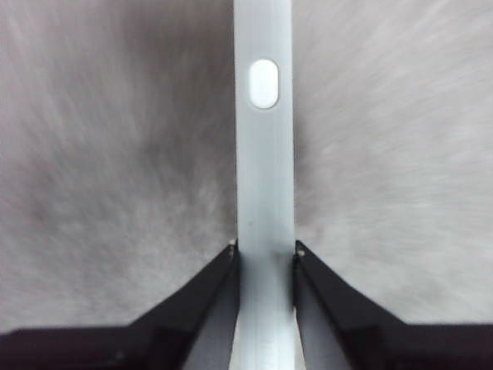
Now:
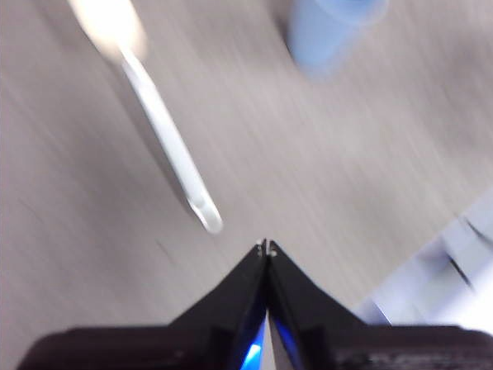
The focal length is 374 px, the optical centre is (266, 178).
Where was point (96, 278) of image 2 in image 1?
out of view
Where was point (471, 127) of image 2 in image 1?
out of view
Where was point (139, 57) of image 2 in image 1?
out of view
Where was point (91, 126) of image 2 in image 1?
[127, 90]
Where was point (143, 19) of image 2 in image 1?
out of view
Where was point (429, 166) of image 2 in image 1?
out of view
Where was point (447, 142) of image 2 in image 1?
out of view
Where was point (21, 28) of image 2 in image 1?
out of view
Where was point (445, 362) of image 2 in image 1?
on the gripper
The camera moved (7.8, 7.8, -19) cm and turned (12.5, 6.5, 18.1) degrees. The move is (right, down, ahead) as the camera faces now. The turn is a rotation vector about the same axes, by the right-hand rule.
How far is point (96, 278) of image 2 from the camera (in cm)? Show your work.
Same point in image 1: out of view, so can't triangulate
Estimated depth ≈ 33.4 cm
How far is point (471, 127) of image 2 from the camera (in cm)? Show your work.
Same point in image 1: out of view, so can't triangulate
Estimated depth ≈ 47.9 cm
